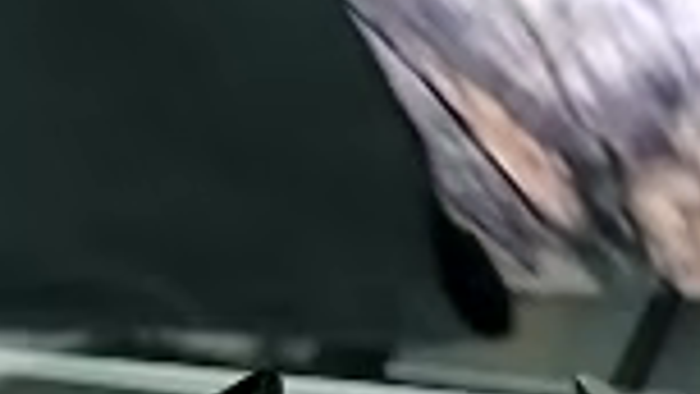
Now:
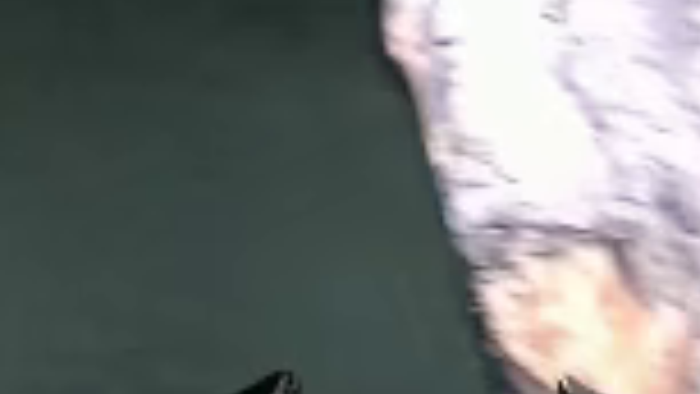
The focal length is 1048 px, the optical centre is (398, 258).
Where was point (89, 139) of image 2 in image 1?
out of view
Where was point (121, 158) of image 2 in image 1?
out of view
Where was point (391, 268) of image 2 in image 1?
out of view
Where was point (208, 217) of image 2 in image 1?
out of view
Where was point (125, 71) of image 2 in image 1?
out of view
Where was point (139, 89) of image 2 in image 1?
out of view
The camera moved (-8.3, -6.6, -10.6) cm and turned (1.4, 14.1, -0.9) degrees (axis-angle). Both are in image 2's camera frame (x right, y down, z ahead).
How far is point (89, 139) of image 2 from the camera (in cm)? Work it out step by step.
In image 1: out of view, so can't triangulate
Estimated depth ≈ 31.2 cm
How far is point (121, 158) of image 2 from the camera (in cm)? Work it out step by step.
In image 1: out of view, so can't triangulate
Estimated depth ≈ 31.4 cm
